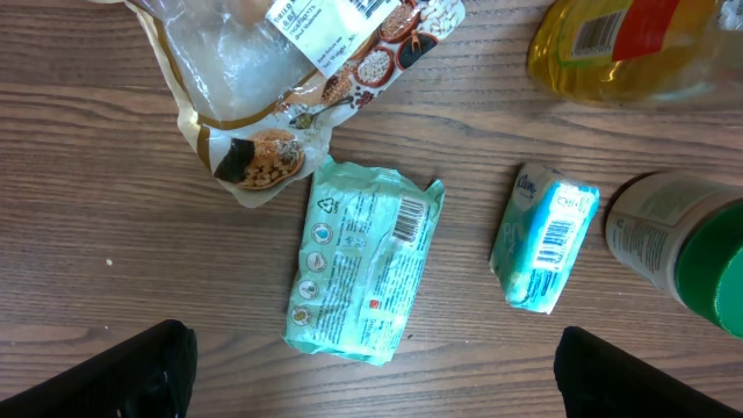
How big is the sideways gap from the hand to the small blue tissue pack at (553,202), and which way?
1. 9 cm right
2. 9 cm left
1.
Relative to where the hand is now, is the yellow bottle at (625,52) left or right?
1. right
2. left
1.
how far is the barcode label at (411,214) away from the gripper tips
1. 28 cm
2. 137 cm
3. 62 cm
4. 13 cm
4.
